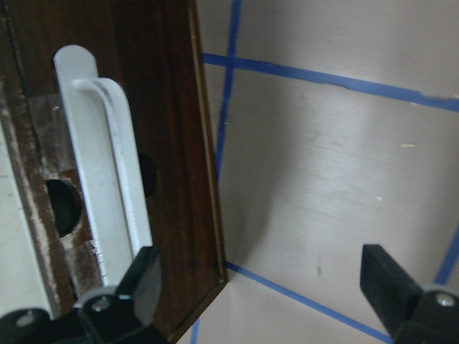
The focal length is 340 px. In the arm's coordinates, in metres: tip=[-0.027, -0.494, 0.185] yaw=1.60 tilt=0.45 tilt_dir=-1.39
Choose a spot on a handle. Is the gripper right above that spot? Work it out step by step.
Handle: pixel (97, 114)
Where the gripper would land: (333, 164)
Gap right in the picture ≈ -0.128 m
Gap up in the picture ≈ 0.058 m
Picture right, in the arm's axes = (cos(yaw), sin(yaw)) = (cos(1.60), sin(1.60)) = (-0.029, 1.000)
Picture up, in the arm's axes = (-sin(yaw), cos(yaw)) = (-1.000, -0.029)
Move = gap right × picture right + gap up × picture up = -0.128 × (-0.029, 1.000) + 0.058 × (-1.000, -0.029) = (-0.054, -0.130) m
New position = tip + move = (-0.027, -0.494) + (-0.054, -0.130) = (-0.081, -0.624) m
Distance to move = √((-0.054)² + (-0.130)²) = 0.141 m
Lined up (within 0.02 m)? 0.141 ≥ 0.02, so no
